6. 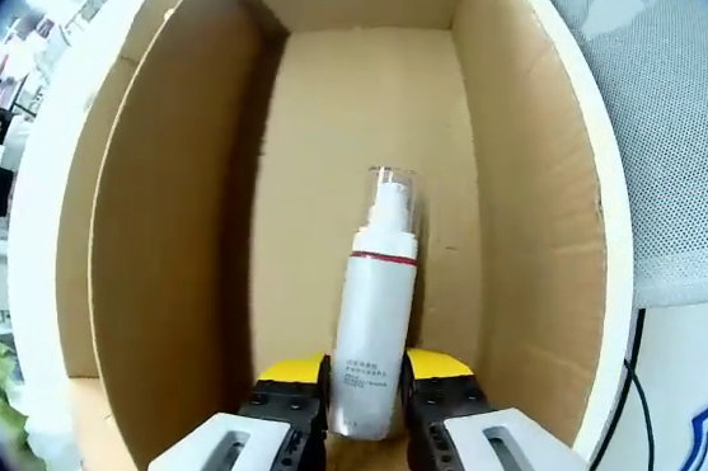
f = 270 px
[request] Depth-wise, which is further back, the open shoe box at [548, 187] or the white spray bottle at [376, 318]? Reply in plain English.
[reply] That would be the white spray bottle.
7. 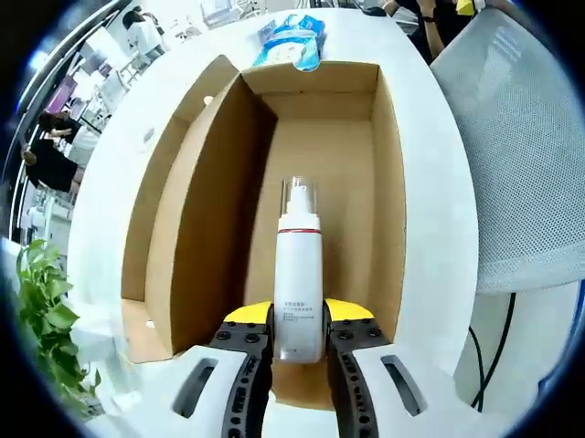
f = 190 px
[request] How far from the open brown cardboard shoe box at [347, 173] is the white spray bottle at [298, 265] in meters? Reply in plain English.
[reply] Estimated: 0.139 m.
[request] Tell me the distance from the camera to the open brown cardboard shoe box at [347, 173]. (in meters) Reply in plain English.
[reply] Somewhere near 0.208 m.
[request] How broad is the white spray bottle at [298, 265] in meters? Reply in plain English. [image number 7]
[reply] About 0.027 m.
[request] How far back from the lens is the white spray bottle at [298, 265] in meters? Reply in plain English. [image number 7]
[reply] It's about 0.105 m away.
